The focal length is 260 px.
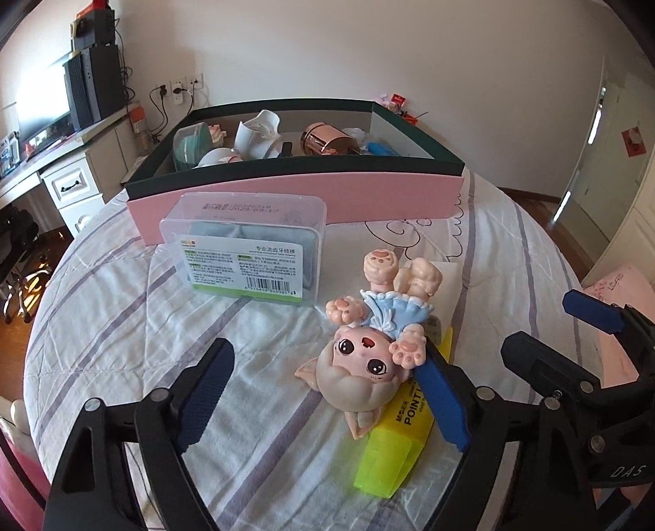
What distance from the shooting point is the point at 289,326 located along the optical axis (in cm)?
14.4

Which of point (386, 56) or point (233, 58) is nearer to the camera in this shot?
point (233, 58)

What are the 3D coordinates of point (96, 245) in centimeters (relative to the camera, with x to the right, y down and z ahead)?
(-21.8, -2.1, 17.4)

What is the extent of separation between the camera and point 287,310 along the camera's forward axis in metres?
0.15

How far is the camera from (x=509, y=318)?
154mm

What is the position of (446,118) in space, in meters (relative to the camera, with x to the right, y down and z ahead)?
(0.766, -0.948, 1.352)

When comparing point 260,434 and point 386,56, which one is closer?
point 260,434

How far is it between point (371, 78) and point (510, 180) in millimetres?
1566

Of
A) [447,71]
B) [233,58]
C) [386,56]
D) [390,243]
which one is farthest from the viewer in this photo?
[447,71]

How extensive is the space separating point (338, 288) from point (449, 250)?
0.339ft

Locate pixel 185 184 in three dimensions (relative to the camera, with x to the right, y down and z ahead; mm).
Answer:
(-100, -58, 159)

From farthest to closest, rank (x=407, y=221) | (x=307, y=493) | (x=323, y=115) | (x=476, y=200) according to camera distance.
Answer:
(x=323, y=115)
(x=476, y=200)
(x=407, y=221)
(x=307, y=493)

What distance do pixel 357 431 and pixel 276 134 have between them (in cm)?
27.8

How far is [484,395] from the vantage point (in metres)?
0.07

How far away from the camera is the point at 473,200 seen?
26.3cm

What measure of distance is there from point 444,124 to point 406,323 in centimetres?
175.0

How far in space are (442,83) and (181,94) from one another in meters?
1.46

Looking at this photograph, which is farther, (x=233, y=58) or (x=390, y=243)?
(x=233, y=58)

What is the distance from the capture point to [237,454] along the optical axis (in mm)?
91

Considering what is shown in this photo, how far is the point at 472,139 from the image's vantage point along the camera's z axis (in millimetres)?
1487

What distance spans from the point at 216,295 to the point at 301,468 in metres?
0.11

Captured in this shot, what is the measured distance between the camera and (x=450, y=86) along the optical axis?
3.914 ft

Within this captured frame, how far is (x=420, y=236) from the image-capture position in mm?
208
